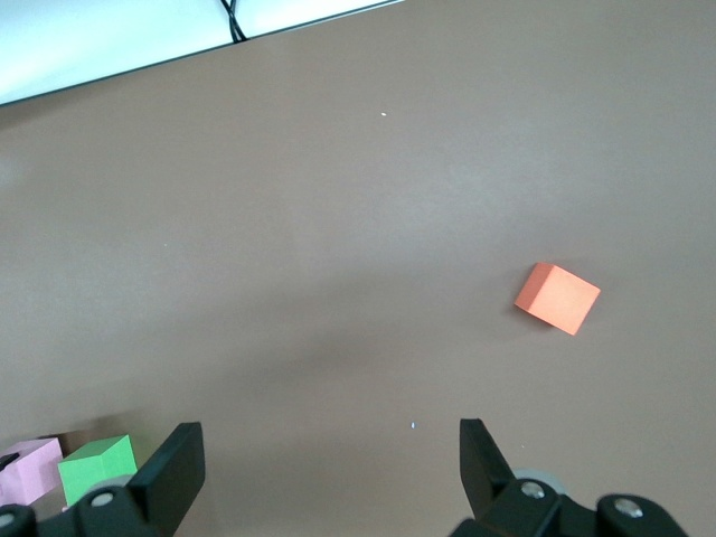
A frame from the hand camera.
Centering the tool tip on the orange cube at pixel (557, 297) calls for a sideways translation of 23.8 centimetres to the right.
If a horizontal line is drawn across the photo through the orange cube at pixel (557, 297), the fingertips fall below it.
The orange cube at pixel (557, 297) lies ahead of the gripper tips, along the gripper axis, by 32.5 centimetres.
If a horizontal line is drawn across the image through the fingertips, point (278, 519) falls below it.
